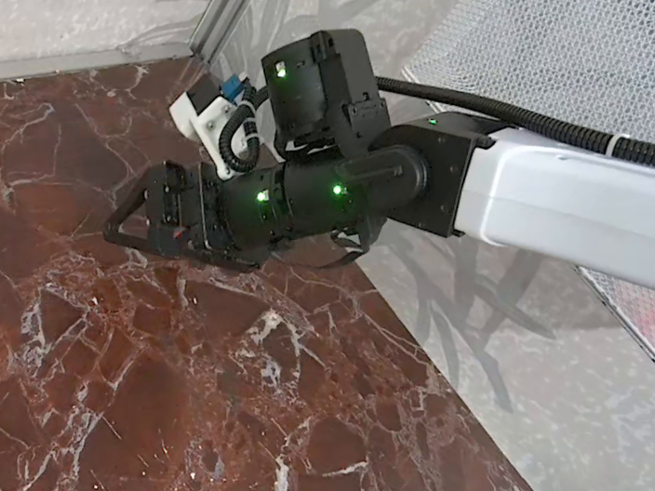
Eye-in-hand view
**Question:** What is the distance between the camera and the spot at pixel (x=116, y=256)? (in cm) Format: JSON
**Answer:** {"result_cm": 54.5}

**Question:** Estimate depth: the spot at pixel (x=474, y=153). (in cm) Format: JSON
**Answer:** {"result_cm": 39.8}

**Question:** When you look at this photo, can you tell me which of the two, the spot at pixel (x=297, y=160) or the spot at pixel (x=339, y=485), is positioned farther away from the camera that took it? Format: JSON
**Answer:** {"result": "spot at pixel (x=339, y=485)"}

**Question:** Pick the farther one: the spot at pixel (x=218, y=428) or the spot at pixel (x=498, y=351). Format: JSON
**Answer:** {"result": "spot at pixel (x=498, y=351)"}

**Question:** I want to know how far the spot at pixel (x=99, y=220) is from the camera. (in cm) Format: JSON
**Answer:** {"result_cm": 55.7}

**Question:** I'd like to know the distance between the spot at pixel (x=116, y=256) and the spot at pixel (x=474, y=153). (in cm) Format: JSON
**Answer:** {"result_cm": 31.4}

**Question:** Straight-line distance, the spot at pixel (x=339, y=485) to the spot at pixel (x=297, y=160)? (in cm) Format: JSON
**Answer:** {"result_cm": 27.5}

